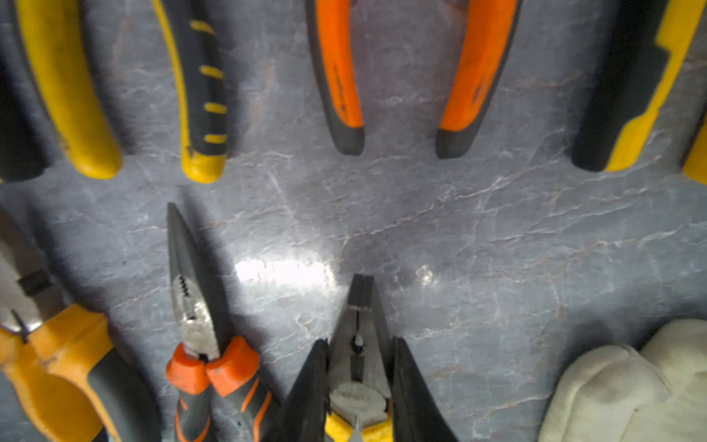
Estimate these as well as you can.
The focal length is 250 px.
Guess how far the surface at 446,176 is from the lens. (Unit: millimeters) Close to 95 millimeters.
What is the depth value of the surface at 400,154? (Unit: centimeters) Estimated at 9.3 centimeters.
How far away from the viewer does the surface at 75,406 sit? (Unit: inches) Somewhere near 5.7 inches.
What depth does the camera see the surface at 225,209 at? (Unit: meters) Looks like 0.104 meters.
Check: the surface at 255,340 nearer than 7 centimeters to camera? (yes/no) No.
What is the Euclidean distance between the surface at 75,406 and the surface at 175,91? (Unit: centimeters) Roughly 18.3 centimeters in a straight line.
